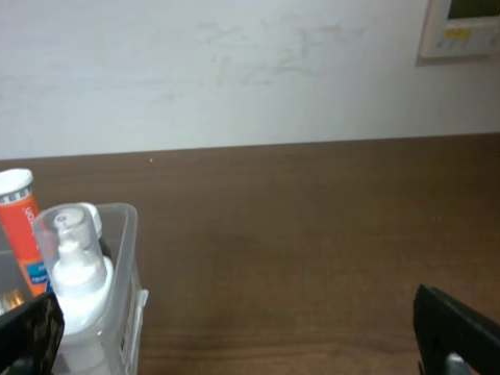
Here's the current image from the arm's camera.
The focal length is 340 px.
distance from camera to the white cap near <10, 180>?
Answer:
Around 23.9 cm
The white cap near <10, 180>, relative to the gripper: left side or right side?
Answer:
Left
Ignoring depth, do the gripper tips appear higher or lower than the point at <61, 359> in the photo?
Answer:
Higher
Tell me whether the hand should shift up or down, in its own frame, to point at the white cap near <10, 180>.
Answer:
Down
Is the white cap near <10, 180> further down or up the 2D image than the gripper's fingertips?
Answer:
Up
